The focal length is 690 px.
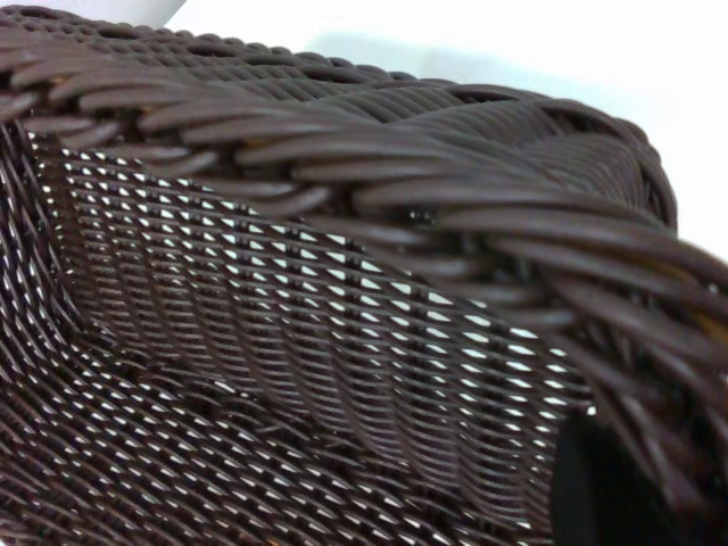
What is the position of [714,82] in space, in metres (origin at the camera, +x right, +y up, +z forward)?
(0.163, 0.090, 0.318)

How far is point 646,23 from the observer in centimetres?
33.4

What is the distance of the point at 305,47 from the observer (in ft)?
1.504

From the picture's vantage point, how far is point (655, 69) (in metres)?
0.333

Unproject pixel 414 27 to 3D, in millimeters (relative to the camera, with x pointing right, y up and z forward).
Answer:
(33, 147, 408)

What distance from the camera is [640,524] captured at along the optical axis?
0.294ft

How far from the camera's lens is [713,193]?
0.318 m

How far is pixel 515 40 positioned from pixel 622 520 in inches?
12.89

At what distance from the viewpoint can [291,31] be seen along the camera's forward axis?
0.462 metres

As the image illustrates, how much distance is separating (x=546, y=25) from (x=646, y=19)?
50 millimetres

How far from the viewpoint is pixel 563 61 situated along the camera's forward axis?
14.12 inches

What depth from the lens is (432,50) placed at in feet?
1.319

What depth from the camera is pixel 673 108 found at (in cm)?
32.9

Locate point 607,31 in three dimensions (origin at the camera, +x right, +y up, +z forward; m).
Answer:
(0.123, 0.122, 0.345)

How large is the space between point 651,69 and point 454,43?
109 millimetres
